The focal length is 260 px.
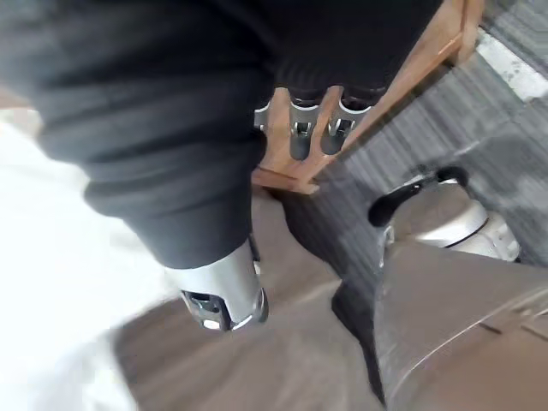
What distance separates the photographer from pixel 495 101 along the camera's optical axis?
484 mm

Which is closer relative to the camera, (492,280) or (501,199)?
(492,280)

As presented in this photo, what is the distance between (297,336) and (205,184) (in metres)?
0.34

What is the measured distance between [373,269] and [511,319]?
52.2cm

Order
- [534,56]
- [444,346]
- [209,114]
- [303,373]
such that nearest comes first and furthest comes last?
[209,114], [444,346], [303,373], [534,56]

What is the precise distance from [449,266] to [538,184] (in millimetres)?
477

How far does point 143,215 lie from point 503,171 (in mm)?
634

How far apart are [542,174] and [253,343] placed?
0.57 meters

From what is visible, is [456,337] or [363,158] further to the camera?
[363,158]

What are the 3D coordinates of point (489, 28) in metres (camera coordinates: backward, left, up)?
(-0.484, -0.428, 0.359)

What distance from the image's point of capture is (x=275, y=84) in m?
0.07

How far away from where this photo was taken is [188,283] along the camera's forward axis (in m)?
0.09

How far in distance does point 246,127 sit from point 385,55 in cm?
3.7

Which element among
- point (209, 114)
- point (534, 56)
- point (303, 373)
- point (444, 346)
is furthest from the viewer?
point (534, 56)

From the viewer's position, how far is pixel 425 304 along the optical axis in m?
0.14

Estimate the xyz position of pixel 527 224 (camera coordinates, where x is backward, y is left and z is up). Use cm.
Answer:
(-46.1, -47.1, -1.8)

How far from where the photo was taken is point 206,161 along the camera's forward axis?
61 millimetres

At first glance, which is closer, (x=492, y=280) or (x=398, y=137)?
(x=492, y=280)

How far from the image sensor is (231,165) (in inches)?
2.57

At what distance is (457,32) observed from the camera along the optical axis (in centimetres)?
44.2

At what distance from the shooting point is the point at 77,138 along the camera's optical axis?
53 millimetres

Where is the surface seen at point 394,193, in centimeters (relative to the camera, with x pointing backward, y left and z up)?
(-56.2, -27.6, 4.6)

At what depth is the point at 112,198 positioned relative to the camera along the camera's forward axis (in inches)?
2.57
